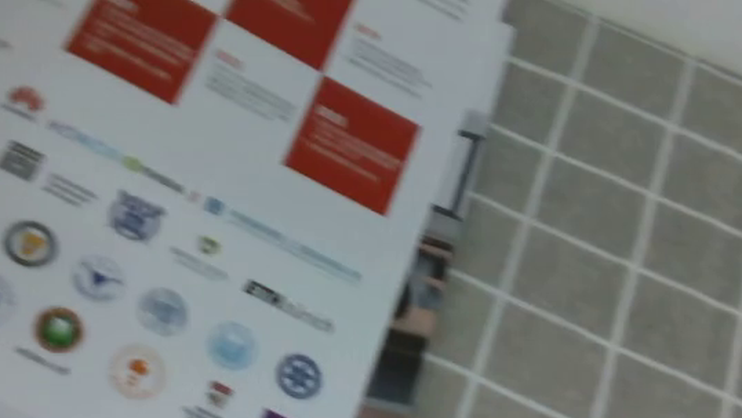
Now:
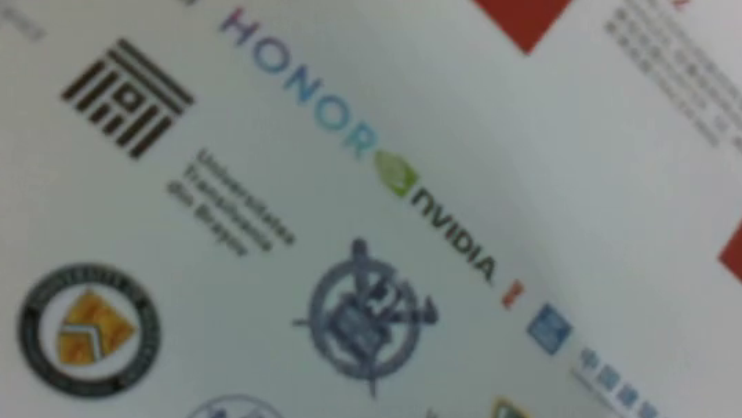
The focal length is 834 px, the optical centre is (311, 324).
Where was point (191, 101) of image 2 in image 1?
[43, 156]
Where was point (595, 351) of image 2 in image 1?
[236, 210]
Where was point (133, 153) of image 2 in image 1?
[27, 180]
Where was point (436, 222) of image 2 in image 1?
[153, 177]
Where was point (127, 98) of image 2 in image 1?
[19, 161]
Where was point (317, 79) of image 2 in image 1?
[91, 133]
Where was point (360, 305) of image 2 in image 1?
[132, 214]
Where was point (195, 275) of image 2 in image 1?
[63, 217]
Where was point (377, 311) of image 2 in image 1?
[140, 213]
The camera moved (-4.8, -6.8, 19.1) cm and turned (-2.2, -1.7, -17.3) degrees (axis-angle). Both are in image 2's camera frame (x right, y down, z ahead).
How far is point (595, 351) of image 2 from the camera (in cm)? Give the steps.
Match in image 1: (236, 210)
Lens distortion: small
Corrected for the turn = (236, 210) rotated by (2.2, 1.7, 17.3) degrees = (302, 164)
Parallax in x = 302 − 595 = -293 px
Pixels from centre = 302 − 311 = -9 px
Depth = (focal length × move right − pixels from centre × move ahead) / parallax = (834 × (-4.8) − (-9) × 19.1) / (-293) = (-4003.2 − (-171.9)) / (-293) = -3831.3 / (-293) = 13.1 cm
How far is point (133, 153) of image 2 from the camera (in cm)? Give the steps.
Match in image 1: (27, 180)
Lens distortion: small
Corrected for the turn = (27, 180) rotated by (2.2, 1.7, 17.3) degrees = (112, 74)
Parallax in y = 74 − 153 = -79 px
Pixels from centre = 74 − 324 = -250 px
Depth = (focal length × move down − pixels from centre × move ahead) / parallax = (834 × (-6.8) − (-250) × 19.1) / (-79) = (-5671.2 − (-4775)) / (-79) = -896.2 / (-79) = 11.3 cm
